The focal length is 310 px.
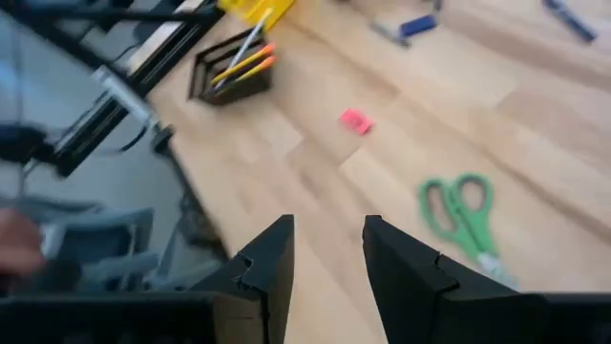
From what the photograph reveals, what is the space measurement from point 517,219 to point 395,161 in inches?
5.66

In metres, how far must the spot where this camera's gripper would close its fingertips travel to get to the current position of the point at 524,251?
0.29

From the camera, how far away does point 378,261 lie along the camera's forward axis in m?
0.09

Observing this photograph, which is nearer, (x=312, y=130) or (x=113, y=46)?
(x=312, y=130)

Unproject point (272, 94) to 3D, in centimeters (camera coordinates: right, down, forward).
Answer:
(-5.2, -13.8, 53.6)

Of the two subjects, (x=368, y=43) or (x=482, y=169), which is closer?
(x=482, y=169)

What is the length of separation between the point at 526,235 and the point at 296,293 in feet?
0.85

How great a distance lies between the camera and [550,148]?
326 mm

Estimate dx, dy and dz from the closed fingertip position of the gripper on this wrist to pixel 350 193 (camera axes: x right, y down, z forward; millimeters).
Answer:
(52, 7, 296)

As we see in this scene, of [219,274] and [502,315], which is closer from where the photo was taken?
[502,315]

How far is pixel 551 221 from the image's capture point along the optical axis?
0.30m

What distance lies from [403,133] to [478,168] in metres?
0.10

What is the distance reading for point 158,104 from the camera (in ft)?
2.23

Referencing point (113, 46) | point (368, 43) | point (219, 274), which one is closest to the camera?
point (219, 274)

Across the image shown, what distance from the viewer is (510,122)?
0.35m

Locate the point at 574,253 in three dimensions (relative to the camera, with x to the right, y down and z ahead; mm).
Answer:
(253, 74, 286)

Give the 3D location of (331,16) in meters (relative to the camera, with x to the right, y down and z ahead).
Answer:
(0.051, -0.276, 0.542)

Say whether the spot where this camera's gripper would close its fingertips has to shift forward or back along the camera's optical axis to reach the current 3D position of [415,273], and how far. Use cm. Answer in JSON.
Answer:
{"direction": "back", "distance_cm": 4.1}

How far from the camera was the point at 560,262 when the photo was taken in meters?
0.29

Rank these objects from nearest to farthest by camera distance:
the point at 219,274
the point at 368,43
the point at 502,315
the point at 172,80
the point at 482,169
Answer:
the point at 502,315, the point at 219,274, the point at 482,169, the point at 368,43, the point at 172,80

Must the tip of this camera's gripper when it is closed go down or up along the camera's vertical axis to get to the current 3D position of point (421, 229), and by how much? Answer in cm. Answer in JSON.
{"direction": "down", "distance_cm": 4.5}

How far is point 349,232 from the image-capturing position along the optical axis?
387 millimetres

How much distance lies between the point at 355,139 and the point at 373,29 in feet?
0.65

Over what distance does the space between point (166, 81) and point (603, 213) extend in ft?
2.49

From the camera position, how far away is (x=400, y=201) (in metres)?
0.37

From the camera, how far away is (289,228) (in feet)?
0.31

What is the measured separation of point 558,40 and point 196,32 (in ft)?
2.13
